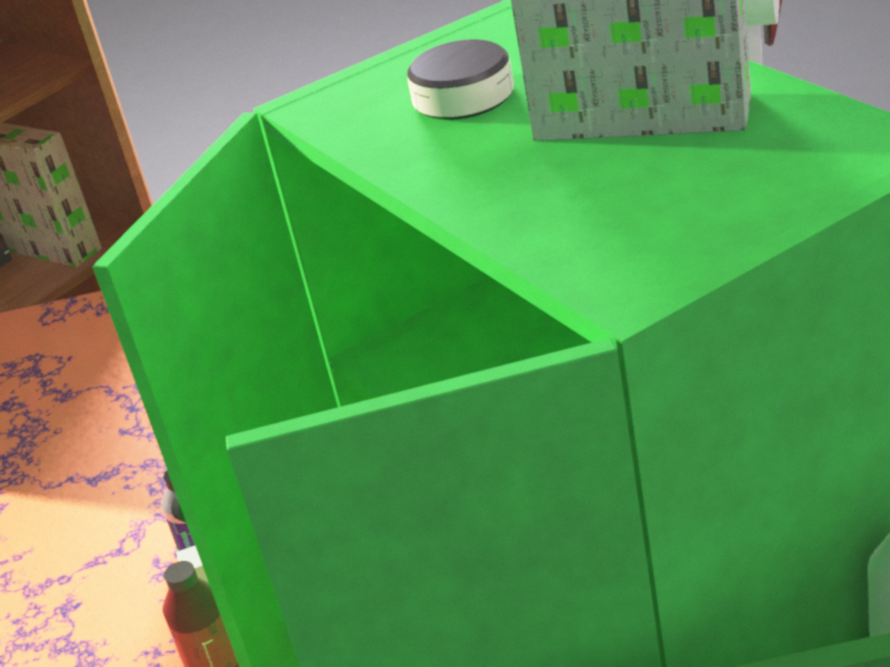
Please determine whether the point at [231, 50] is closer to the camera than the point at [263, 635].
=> no
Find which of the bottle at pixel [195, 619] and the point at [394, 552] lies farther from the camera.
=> bottle at pixel [195, 619]
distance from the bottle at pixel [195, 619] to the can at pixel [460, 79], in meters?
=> 0.59
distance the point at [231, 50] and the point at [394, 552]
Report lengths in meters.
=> 3.86
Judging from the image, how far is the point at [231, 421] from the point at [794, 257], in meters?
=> 0.53
